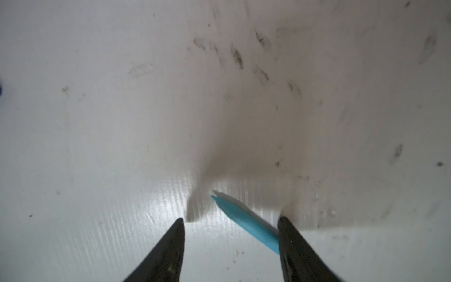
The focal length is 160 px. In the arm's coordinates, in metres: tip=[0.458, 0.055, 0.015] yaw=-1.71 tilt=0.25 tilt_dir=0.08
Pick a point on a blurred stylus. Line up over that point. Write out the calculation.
Blurred stylus: pixel (244, 224)
Spot straight below the gripper: (227, 227)
Error right in the picture ≈ 0.010 m
Error up in the picture ≈ 0.004 m
Picture right, in the arm's axes = (cos(yaw), sin(yaw)) = (cos(-1.71), sin(-1.71)) = (-0.139, -0.990)
Picture up, in the arm's axes = (-sin(yaw), cos(yaw)) = (0.990, -0.139)
Move = error right × picture right + error up × picture up = 0.010 × (-0.139, -0.990) + 0.004 × (0.990, -0.139) = (0.003, -0.010) m
Goal = tip + move = (0.458, 0.055) + (0.003, -0.010) = (0.461, 0.045) m
Distance to move = √(0.003² + (-0.010)²) = 0.010 m
Already lined up (within 0.02 m)? 0.010 < 0.02, so yes
